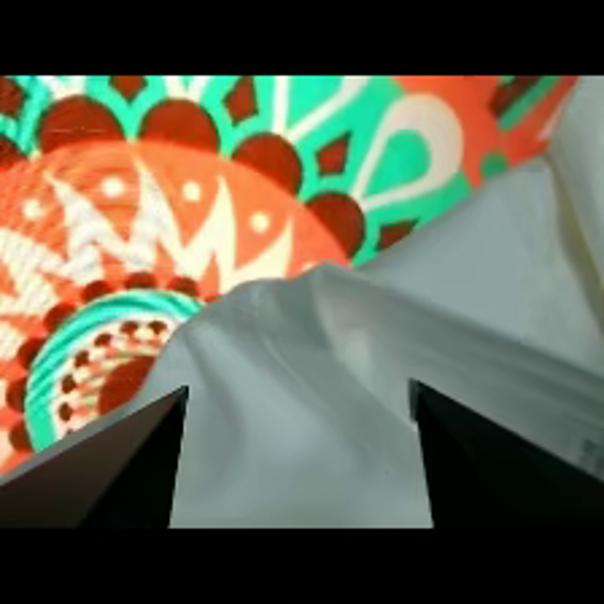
Quick one: depth of the surface at <235, 416>? [centimetres] Digits only. 25.3
Quick one: depth of the surface at <141, 386>? [centimetres] Digits only. 23.8
Quick one: depth of the surface at <138, 389>? [centimetres] Digits only. 23.8
Quick one: depth of the surface at <586, 346>? [centimetres] Digits only. 29.2
